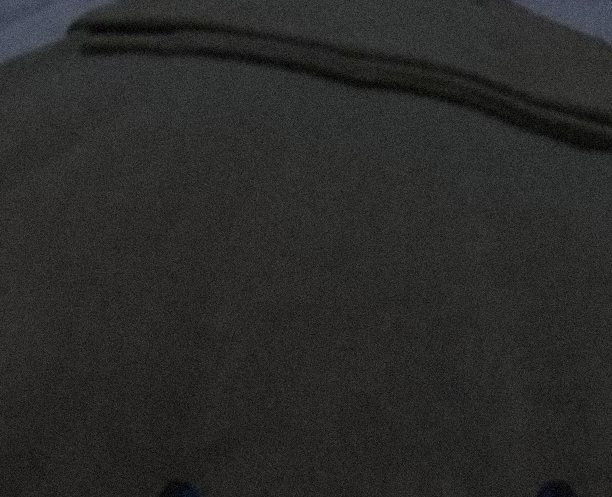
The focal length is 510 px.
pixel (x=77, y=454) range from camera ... 0.108 metres
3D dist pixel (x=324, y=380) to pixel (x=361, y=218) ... 0.060 metres
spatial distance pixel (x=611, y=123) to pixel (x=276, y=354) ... 0.202 metres
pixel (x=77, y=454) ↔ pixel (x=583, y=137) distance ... 0.239 metres
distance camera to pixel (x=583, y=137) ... 0.216 metres
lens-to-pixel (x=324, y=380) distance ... 0.120 metres
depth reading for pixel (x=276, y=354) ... 0.126 metres
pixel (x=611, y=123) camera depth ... 0.216 metres
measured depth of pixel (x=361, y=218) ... 0.163 metres
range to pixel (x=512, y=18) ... 0.359 metres
